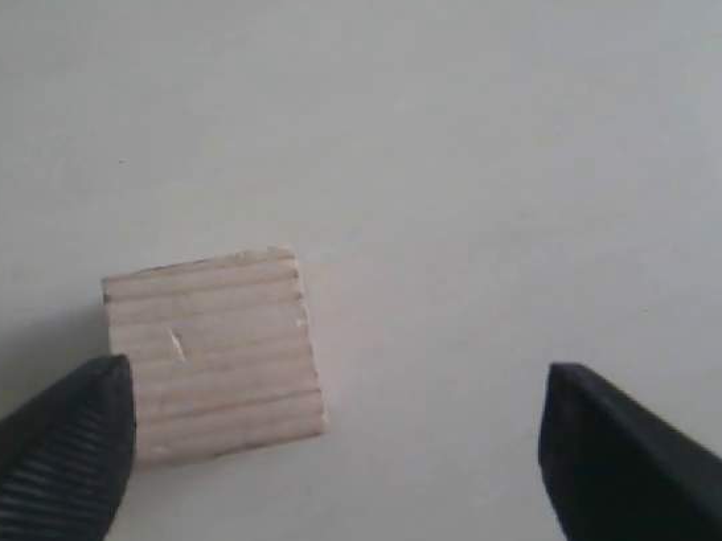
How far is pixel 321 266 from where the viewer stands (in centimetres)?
21.3

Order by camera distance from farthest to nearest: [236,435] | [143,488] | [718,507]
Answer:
[143,488] → [236,435] → [718,507]

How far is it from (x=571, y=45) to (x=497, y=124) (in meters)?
0.04

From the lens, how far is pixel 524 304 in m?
0.22

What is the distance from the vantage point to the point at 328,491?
209 millimetres

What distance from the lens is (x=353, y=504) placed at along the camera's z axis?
21.0 centimetres

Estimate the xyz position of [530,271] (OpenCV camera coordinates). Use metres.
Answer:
(0.056, 0.000, 0.217)

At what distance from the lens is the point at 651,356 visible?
217 millimetres

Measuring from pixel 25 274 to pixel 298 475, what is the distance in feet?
0.35

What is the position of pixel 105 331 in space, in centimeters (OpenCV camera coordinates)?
(-8.2, 1.9, 20.8)

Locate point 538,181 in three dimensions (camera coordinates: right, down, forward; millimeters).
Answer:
(59, -30, 219)

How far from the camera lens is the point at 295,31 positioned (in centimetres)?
21.8

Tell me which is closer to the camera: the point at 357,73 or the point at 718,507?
the point at 718,507

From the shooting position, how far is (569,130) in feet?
0.72

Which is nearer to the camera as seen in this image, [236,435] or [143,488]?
[236,435]

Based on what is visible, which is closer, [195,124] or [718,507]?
[718,507]

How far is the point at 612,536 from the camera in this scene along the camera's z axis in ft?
0.32

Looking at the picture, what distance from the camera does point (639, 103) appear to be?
0.729ft

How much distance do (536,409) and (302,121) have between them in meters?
0.12

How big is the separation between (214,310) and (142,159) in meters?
0.08

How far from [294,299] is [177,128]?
0.281ft

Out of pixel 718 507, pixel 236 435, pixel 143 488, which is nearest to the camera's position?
pixel 718 507

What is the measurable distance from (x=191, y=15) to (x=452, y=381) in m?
0.15
